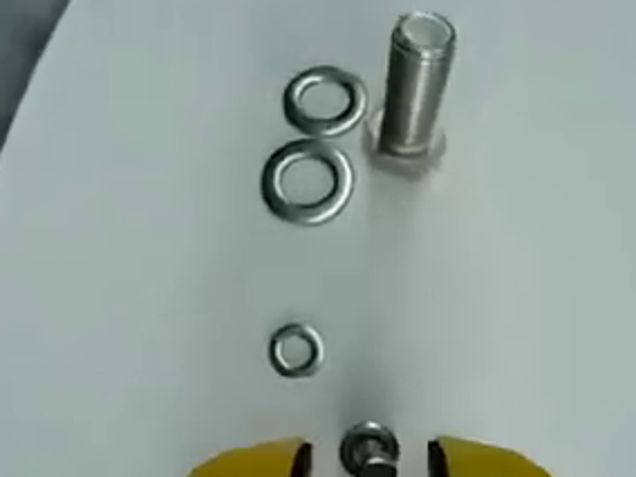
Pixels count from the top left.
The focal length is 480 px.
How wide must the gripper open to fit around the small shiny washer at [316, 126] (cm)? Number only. 4
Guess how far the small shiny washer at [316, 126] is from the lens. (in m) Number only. 0.20
